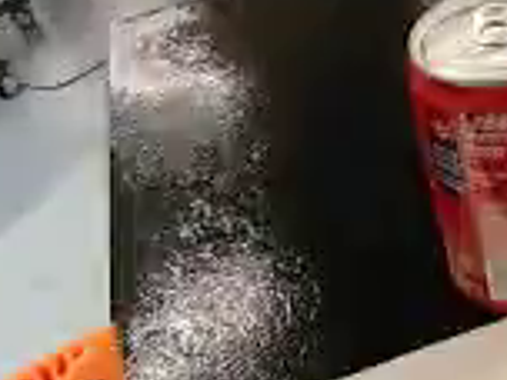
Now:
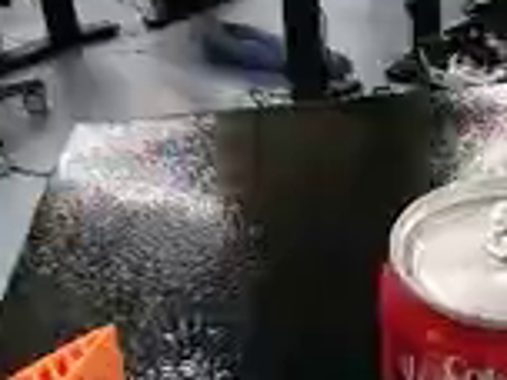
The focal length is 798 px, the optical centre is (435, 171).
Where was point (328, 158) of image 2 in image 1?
[334, 10]
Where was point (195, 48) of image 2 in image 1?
out of view
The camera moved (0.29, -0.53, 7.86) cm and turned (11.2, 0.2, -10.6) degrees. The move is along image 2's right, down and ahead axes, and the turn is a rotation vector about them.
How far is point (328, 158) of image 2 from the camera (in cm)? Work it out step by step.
Same point in image 1: (334, 10)
Lens distortion: small
With the camera's turn undone = (334, 10) rotated by (-11.2, -0.2, 10.6) degrees = (350, 152)
Disparity in x = 350 - 328 = 22 px
Pixels from centre = 350 - 435 = -85 px
Depth = (focal length * move right - pixels from centre * move ahead) / disparity = (798 * 0.29 - (-85) * 7.86) / 22 = (231.42 - (-668.1)) / 22 = 899.52 / 22 = 40.9 cm
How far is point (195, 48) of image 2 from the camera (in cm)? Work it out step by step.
Same point in image 1: out of view, so can't triangulate
Depth ≈ 284.6 cm
